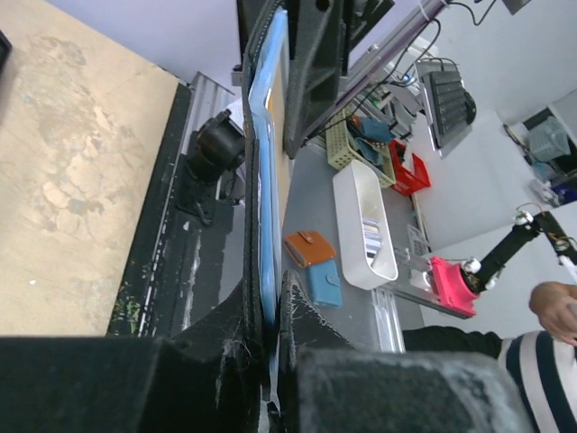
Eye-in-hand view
From this vantage point, how far off is point (380,292)? No need to be exact.
=> about 0.86m
Estimate the distance from the camera to point (539,61). No need to be exact.
=> about 2.48m
Can you tell how far point (359,243) is from the camera? No need to be exact.
=> about 0.78m
Give the depth of point (44,213) relative to the camera. No need to be exact.
=> about 0.47m
Estimate the distance from the camera to point (561,127). No need to be exact.
=> about 2.54m
Tell me how far into the scene point (530,322) sits, measured from the camera. No need to be exact.
=> about 2.02m
For the log: distance between point (98,256) and point (359,243)? No need to be exact.
=> about 0.51m
distance camera point (98,256)
No need to be exact.
=> about 0.49m
